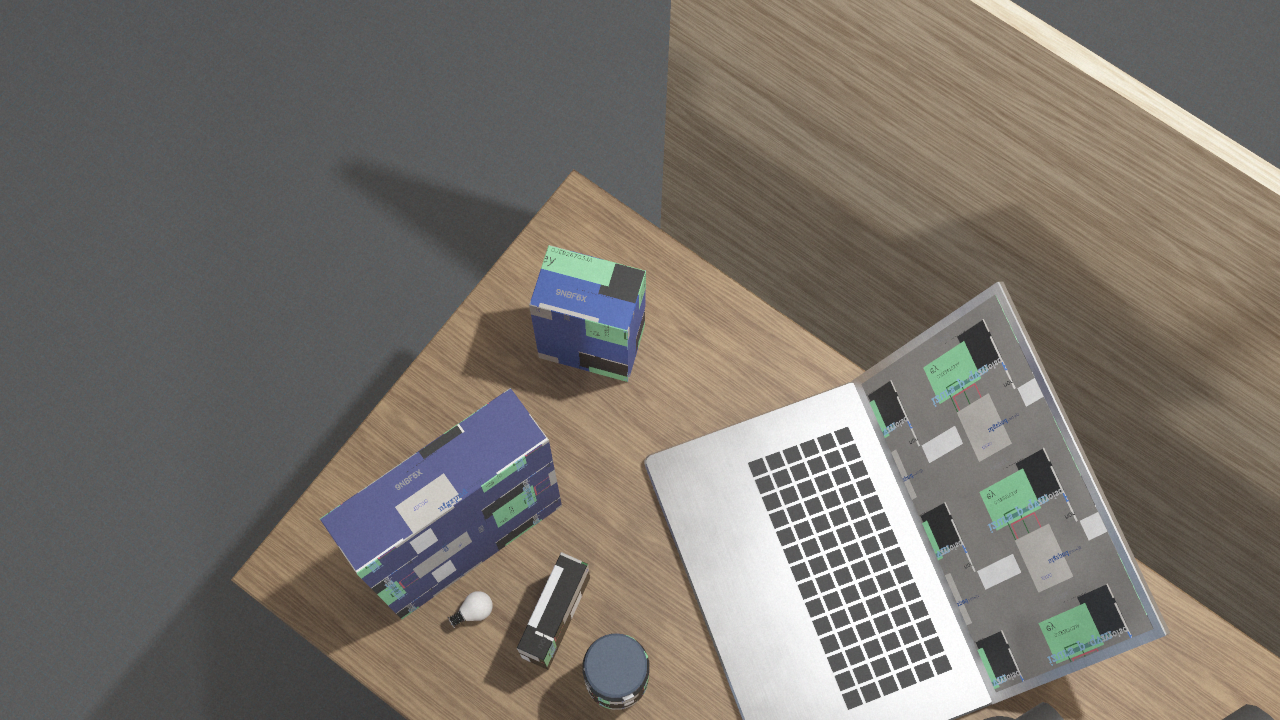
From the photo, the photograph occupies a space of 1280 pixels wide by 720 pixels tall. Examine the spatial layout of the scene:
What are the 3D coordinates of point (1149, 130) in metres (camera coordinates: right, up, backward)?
(0.427, 0.192, -1.283)

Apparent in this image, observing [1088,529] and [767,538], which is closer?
[1088,529]

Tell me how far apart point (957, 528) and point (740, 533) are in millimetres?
214

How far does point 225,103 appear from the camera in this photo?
8.020 ft

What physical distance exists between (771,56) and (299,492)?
1046mm

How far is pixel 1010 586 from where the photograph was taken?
1.456 metres

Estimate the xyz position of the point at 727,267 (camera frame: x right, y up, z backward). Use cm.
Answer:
(12.5, 13.3, -219.4)

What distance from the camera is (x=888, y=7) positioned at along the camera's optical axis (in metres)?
1.384

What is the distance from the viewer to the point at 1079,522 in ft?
4.556

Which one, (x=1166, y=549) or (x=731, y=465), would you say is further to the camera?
(x=1166, y=549)

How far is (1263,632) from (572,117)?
1.265 m

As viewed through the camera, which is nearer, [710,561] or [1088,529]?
[1088,529]

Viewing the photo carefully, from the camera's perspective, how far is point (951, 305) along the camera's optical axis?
5.953 ft

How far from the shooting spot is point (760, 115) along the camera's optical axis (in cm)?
172.8

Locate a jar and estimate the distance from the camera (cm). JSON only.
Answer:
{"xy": [616, 671], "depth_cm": 139.9}

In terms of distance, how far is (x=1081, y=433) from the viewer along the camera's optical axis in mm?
1875

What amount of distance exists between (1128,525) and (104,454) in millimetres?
1461

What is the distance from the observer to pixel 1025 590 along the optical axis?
144.3cm
